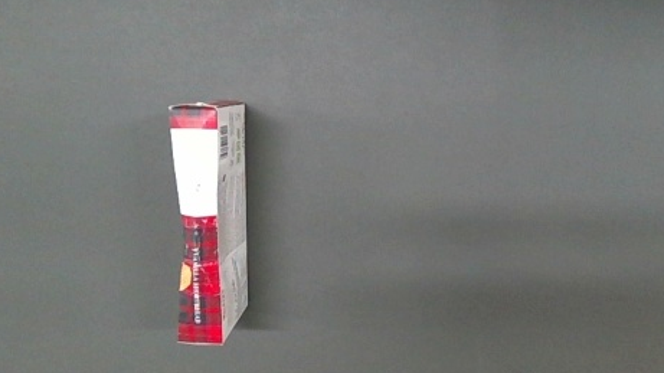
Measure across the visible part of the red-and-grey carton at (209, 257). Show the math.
Real size ≈ 19.8 cm
Edge pixels: (207, 104), (211, 345)
Size in pixels = √((211 − 207)² + (345 − 104)²) = 241 px
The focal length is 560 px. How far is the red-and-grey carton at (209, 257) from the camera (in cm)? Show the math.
Distance = focal length × real size ÷ size in pixels = 560 × 19.8 ÷ 241 = 46.0 cm
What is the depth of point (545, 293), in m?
0.559
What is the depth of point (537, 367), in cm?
59.4
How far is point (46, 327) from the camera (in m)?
0.557
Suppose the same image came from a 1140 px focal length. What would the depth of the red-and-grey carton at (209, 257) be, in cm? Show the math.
Distance = focal length × real size ÷ size in pixels = 1140 × 19.8 ÷ 241 = 93.7 cm
